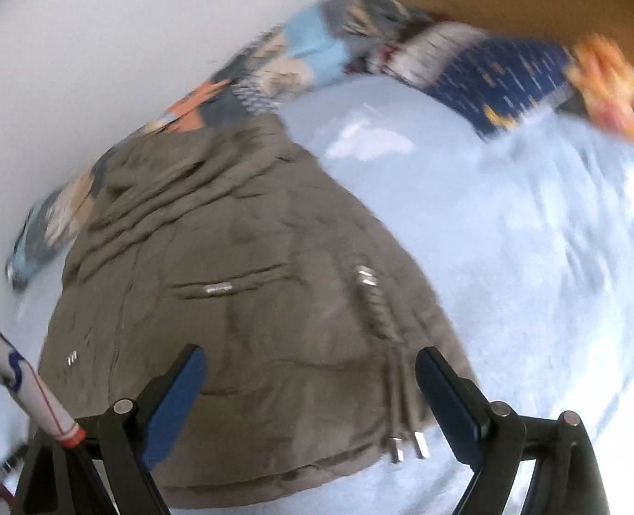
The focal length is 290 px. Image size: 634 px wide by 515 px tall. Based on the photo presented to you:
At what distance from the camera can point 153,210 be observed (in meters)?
0.369

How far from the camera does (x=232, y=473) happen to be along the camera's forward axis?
137mm

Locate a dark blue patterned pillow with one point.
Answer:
[509,83]

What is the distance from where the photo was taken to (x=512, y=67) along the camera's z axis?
0.302 m

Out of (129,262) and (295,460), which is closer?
(295,460)

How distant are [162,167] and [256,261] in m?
0.284

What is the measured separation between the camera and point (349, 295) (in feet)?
0.603

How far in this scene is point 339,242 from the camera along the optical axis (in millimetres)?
217

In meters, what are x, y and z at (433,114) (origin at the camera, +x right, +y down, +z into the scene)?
(0.197, -0.243, 0.408)

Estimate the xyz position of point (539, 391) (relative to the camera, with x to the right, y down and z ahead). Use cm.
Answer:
(14.7, 8.5, 12.8)

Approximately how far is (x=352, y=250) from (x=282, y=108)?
0.593m

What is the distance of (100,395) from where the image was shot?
19.5 centimetres

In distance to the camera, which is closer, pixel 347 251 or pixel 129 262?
pixel 347 251

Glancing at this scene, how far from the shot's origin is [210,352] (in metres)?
0.193

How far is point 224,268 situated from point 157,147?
342mm

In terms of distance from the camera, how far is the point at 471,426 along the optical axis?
0.061 m

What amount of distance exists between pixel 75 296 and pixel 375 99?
0.671 meters

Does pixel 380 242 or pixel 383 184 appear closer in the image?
pixel 380 242

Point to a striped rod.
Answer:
[14, 366]
